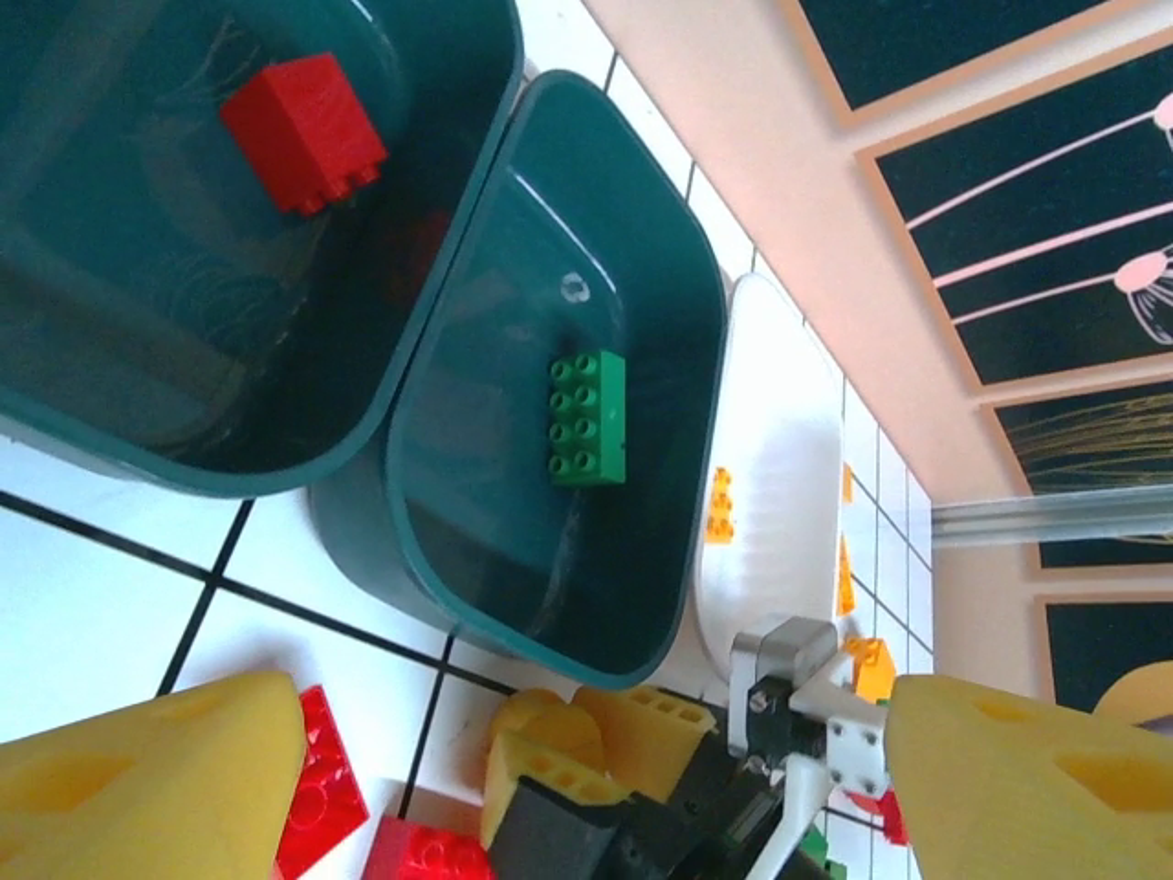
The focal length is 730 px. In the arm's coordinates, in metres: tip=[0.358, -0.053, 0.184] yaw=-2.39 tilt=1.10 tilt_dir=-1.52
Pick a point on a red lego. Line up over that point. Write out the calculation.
Red lego: pixel (299, 123)
Going straight down, the gripper lands at: (90, 678)
Gap right in the image ≈ 0.017 m
Gap up in the image ≈ 0.173 m
Image right, in the arm's axes = (cos(yaw), sin(yaw)) = (cos(-2.39), sin(-2.39)) = (-0.731, -0.683)
Image up, in the arm's axes = (-sin(yaw), cos(yaw)) = (0.683, -0.731)
Move = gap right × image right + gap up × image up = 0.017 × (-0.731, -0.683) + 0.173 × (0.683, -0.731) = (0.106, -0.138) m
New position = tip + move = (0.358, -0.053) + (0.106, -0.138) = (0.464, -0.191) m
Distance to move = √(0.106² + (-0.138)²) = 0.174 m
Lined up before moving (within 0.02 m)? 0.174 ≥ 0.02, so no
